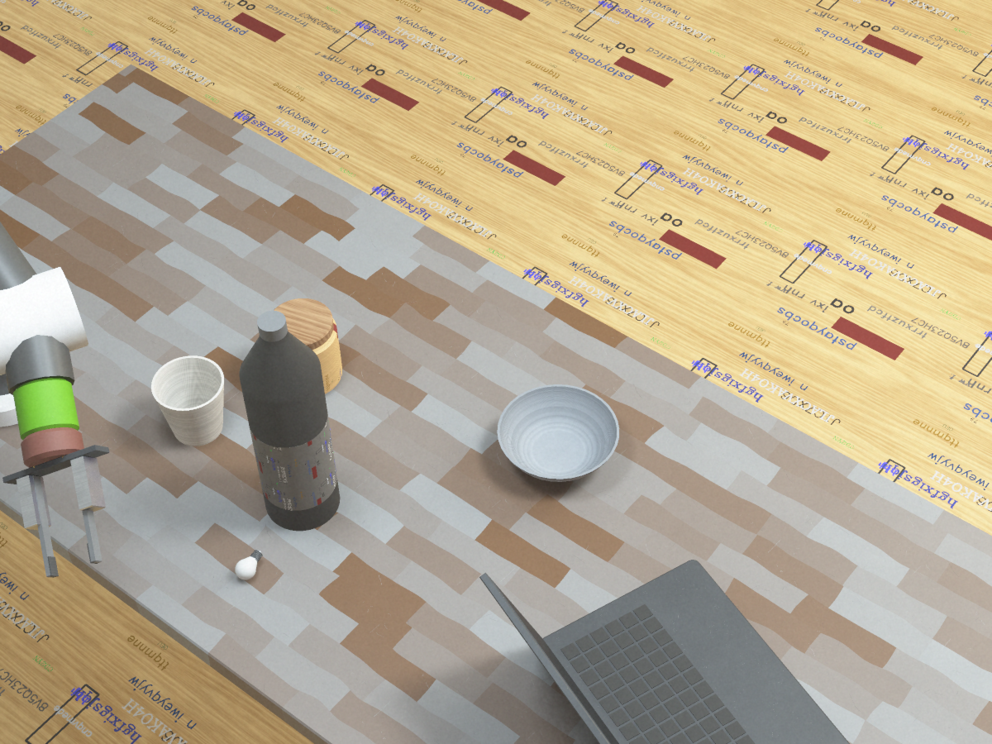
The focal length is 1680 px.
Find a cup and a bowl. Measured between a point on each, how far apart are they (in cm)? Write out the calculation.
Cup: pixel (188, 393), depth ~ 205.9 cm
Bowl: pixel (558, 432), depth ~ 203.9 cm
Difference across the image ~ 45.4 cm
Depth difference = 205.9 - 203.9 = 2.0 cm
Total distance = sqrt(difference across the image**2 + depth difference**2) = sqrt(45.4**2 + 2.0**2) = 45.4 cm
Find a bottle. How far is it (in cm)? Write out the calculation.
Position in the image: (289, 426)
Edges: (249, 426), (327, 414)
Size in the image = sqrt((327 - 249)**2 + (426 - 414)**2) = 79 px
Real size ~ 8.6 cm
Depth = focal length * real size / size in the image = 1680 * 8.6 / 79 = 182.9 cm
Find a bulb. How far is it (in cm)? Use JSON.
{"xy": [248, 565], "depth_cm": 189.7}
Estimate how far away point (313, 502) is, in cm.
192.1
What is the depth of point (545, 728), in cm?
177.9
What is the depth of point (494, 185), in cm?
339.5
